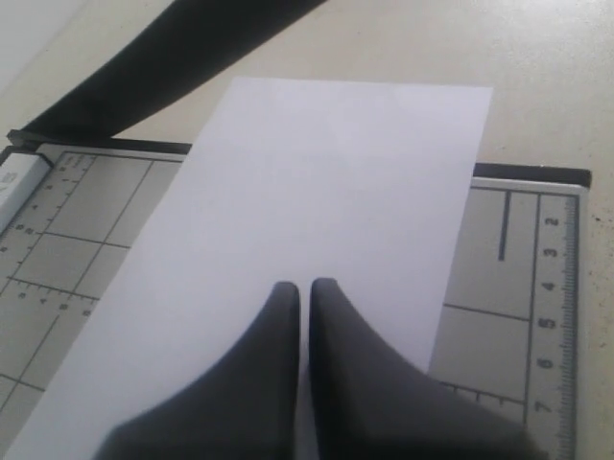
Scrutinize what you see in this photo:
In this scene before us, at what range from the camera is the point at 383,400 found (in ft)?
0.212

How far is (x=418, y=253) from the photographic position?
0.451 feet

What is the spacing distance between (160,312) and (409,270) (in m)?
0.078

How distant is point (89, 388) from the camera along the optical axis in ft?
0.460

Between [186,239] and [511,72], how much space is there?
0.531ft

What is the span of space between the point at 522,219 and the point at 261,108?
110 millimetres

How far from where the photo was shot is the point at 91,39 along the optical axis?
0.345m

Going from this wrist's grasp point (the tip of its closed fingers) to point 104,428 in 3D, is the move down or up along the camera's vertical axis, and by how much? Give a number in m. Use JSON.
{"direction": "down", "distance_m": 0.029}

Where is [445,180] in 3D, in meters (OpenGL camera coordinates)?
(0.045, 0.009, -0.150)

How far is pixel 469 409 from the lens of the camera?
2.44 inches

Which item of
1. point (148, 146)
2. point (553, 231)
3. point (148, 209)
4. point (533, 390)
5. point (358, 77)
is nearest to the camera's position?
point (533, 390)

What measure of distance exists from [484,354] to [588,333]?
0.052 metres

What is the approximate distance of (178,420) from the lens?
0.057m

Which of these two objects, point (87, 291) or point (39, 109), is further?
point (39, 109)

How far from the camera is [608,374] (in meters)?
0.137

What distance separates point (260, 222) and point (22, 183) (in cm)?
10.7

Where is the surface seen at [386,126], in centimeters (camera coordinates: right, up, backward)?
(2.9, 3.0, -17.1)

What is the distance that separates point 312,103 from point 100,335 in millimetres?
113

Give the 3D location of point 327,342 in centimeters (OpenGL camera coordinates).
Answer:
(0.4, -2.4, -8.6)

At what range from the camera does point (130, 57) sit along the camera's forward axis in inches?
6.29

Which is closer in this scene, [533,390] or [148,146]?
[533,390]

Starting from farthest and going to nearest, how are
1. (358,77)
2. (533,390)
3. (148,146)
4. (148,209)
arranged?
(358,77), (148,146), (148,209), (533,390)

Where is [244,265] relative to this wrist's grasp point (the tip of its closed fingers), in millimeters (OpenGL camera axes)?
(-21, 13, -32)

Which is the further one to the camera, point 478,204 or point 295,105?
point 295,105

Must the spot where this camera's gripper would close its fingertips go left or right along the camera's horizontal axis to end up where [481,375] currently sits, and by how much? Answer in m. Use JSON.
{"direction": "right", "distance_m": 0.040}

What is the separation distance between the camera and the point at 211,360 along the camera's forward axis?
5.32 inches

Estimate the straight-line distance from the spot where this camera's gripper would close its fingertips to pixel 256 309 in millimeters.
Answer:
27
